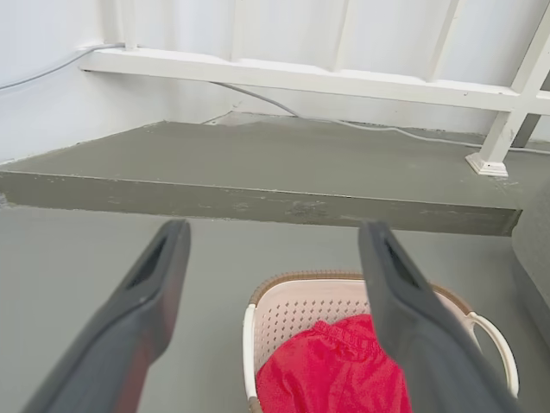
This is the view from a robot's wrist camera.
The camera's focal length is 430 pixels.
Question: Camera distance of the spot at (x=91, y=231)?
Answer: 29.3in

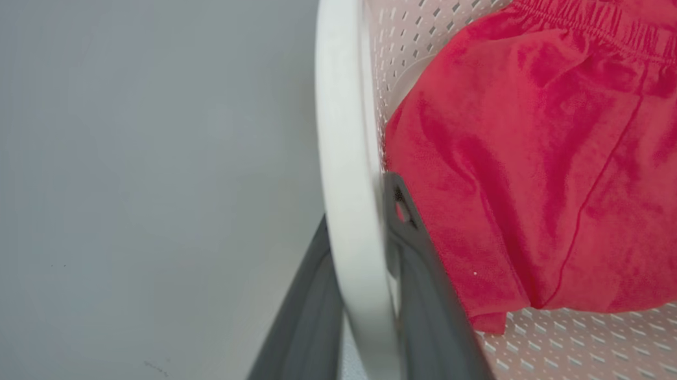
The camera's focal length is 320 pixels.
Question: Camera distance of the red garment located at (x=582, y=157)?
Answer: 6.6in

